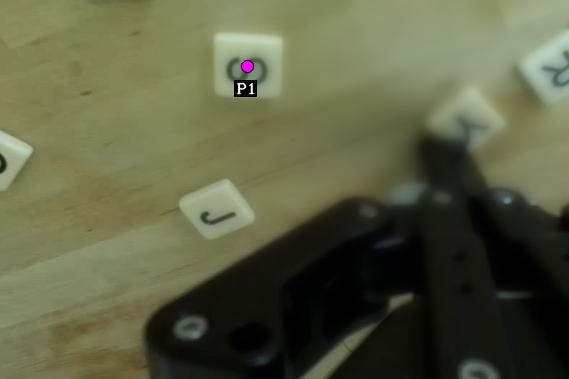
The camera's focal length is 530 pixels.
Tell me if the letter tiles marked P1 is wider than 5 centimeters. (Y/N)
N

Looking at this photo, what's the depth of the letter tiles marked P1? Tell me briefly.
Roughly 14.9 centimeters from the viewpoint.

